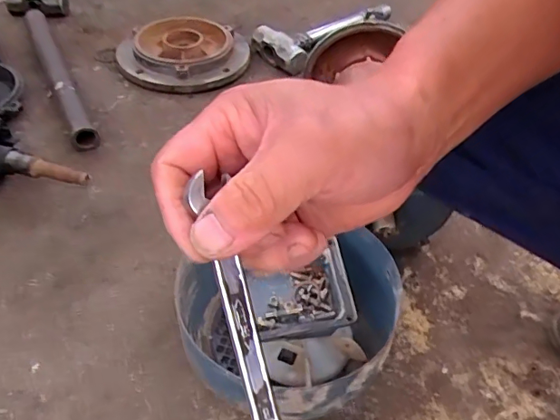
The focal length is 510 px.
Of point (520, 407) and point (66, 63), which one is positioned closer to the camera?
point (520, 407)

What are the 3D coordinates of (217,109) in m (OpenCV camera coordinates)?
(-0.026, -0.042, 0.211)

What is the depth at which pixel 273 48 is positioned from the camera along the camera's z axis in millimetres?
914

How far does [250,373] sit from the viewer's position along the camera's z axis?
7.95 inches

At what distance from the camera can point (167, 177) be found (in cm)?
20.8

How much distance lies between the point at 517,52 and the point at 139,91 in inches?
28.73

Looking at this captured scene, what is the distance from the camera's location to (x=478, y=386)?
529 mm

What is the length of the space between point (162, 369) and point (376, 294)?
0.239m

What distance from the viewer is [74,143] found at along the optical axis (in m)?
0.754

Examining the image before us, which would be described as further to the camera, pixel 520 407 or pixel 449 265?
pixel 449 265

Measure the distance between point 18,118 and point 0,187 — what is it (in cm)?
16.9

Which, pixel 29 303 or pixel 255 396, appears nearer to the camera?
pixel 255 396

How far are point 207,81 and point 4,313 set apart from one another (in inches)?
19.36

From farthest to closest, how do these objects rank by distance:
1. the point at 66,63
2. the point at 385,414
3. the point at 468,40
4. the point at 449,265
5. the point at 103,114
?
the point at 66,63 → the point at 103,114 → the point at 449,265 → the point at 385,414 → the point at 468,40

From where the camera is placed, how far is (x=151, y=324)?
0.573 metres

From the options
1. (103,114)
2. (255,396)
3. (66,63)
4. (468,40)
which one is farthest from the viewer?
(66,63)

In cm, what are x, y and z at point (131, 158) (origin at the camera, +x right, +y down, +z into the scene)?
(-21.5, -7.4, 73.6)

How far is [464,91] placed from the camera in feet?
0.818

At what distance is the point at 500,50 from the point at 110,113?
0.681 metres

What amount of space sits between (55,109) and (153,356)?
1.607 feet

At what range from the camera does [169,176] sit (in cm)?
20.8

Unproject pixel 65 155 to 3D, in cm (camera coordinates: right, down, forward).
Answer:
(-33.1, -8.5, 78.2)

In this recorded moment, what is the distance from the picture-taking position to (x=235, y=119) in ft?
0.683
